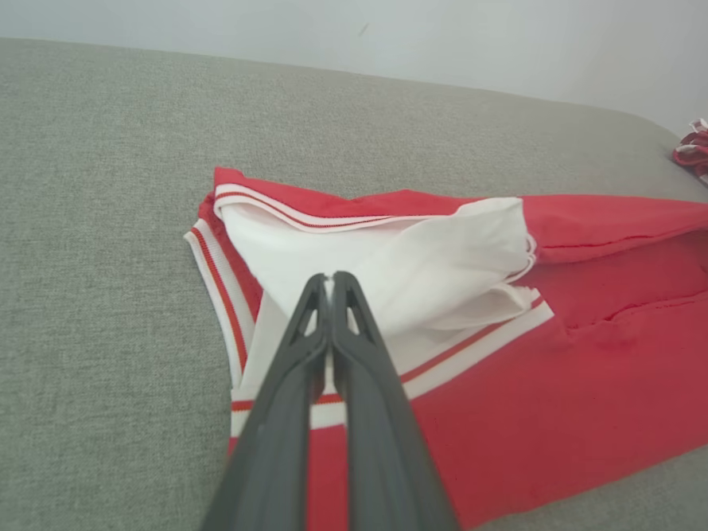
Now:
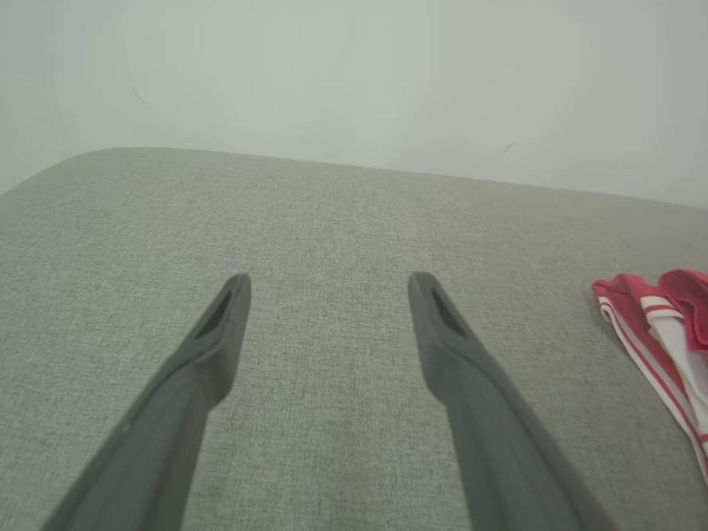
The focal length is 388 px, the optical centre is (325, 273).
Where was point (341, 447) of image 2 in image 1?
[106, 475]
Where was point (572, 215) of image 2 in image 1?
[418, 115]
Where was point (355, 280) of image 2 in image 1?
[138, 228]
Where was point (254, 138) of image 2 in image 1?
[33, 11]
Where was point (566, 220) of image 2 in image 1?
[411, 121]
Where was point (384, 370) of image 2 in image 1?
[170, 354]
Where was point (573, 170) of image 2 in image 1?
[430, 58]
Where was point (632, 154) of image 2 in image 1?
[486, 39]
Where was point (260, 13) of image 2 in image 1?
out of view
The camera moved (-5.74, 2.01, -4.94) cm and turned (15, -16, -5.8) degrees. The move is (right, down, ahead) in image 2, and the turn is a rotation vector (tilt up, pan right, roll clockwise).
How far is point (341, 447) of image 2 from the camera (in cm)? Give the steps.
In image 1: (106, 475)
Lens distortion: small
Corrected for the turn = (106, 475) rotated by (-15, 16, 5.8) degrees = (184, 569)
Shift in x = 184 - 341 = -157 px
Pixels from centre = 184 - 325 = -141 px
Depth = (focal length · move right - pixels from centre · move ahead) / shift = (388 · (-5.74) - (-141) · (-4.94)) / (-157) = (-2227.12 - 696.54) / (-157) = -2923.66 / (-157) = 18.6 cm
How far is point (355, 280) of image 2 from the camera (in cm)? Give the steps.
In image 1: (138, 228)
Lens distortion: small
Corrected for the turn = (138, 228) rotated by (-15, 16, 5.8) degrees = (259, 318)
Shift in x = 259 - 355 = -96 px
Pixels from centre = 259 - 325 = -66 px
Depth = (focal length · move right - pixels from centre · move ahead) / shift = (388 · (-5.74) - (-66) · (-4.94)) / (-96) = (-2227.12 - 326.04) / (-96) = -2553.16 / (-96) = 26.6 cm
